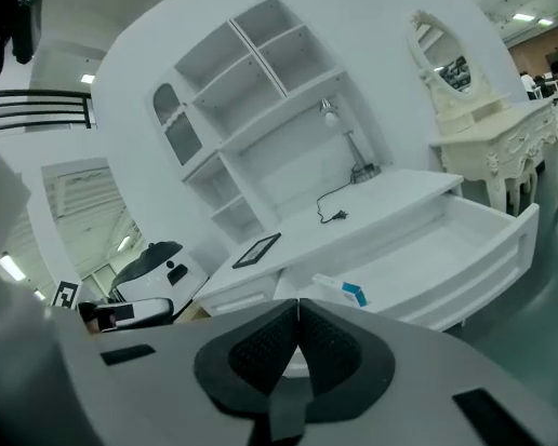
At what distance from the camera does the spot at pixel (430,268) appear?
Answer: 272 millimetres
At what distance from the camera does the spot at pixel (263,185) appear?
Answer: 1003 millimetres
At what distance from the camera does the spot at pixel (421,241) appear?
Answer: 354 millimetres
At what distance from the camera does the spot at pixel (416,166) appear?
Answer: 742 millimetres
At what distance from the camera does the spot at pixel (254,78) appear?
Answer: 741 millimetres
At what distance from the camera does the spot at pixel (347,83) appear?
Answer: 552 millimetres
